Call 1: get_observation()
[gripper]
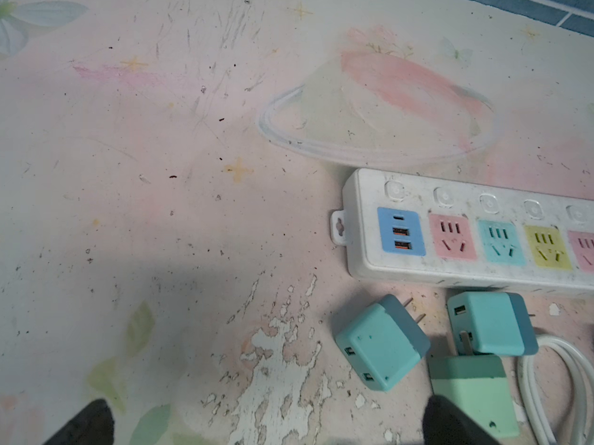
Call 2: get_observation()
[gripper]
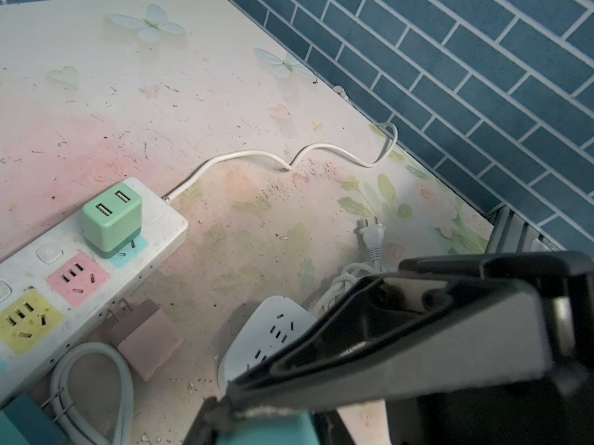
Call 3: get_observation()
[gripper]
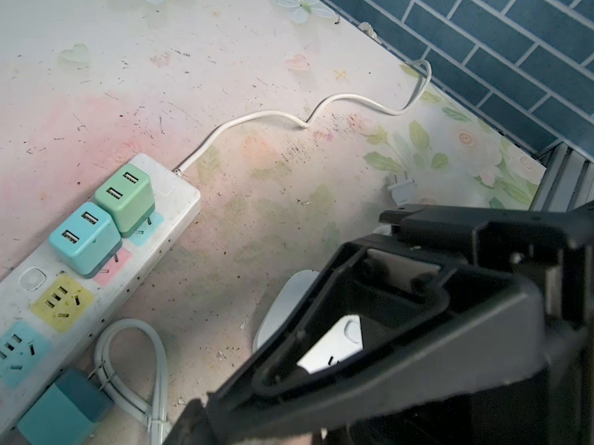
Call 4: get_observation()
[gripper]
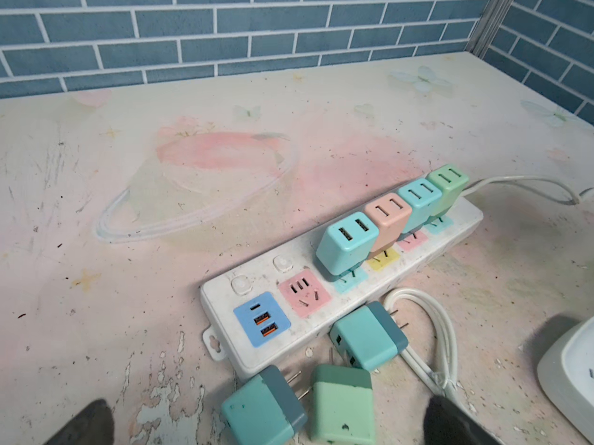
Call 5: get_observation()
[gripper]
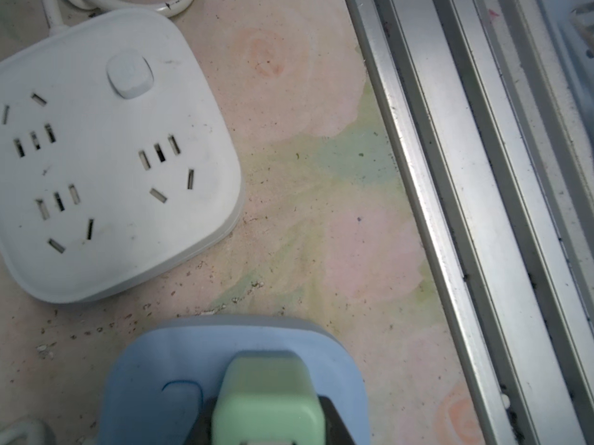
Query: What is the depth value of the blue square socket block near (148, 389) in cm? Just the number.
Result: 10.2
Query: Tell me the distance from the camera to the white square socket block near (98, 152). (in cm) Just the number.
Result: 11.7
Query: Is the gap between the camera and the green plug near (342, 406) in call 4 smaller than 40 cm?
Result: Yes
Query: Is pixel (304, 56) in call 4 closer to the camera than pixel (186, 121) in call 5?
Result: No
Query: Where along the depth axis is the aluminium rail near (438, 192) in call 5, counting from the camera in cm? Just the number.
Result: 16.5
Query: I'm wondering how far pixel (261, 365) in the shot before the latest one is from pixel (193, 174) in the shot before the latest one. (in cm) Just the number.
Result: 24.2
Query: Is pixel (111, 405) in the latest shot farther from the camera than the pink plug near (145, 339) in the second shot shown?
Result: No
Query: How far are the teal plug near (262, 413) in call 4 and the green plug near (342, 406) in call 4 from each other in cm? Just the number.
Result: 5.6
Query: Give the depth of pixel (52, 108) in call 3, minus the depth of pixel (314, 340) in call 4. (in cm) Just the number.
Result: 6.3
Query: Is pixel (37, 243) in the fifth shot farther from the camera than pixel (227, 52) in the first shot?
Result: No
